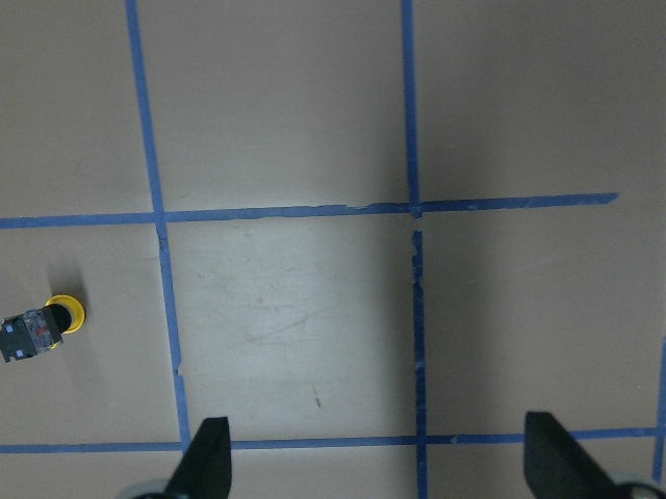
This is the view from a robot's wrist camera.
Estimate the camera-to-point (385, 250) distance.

Approximately 46.8 cm.

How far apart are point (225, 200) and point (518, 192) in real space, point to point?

Close to 27.9 cm.

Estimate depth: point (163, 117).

That's 45.2 cm.

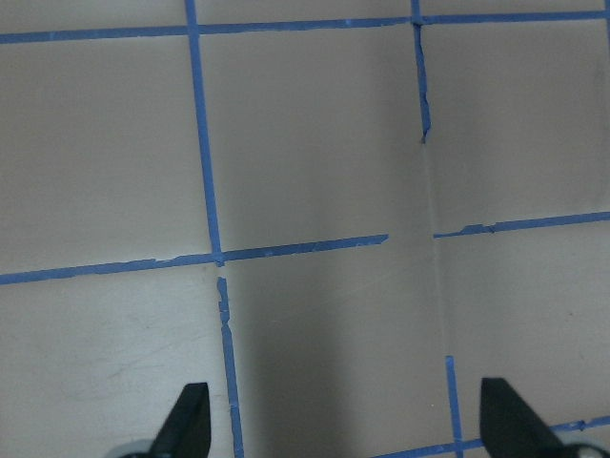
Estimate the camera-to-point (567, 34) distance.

Approximately 51.9 cm.

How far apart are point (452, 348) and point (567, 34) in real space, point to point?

Close to 39.2 cm.

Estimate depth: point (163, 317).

That's 46.0 cm.

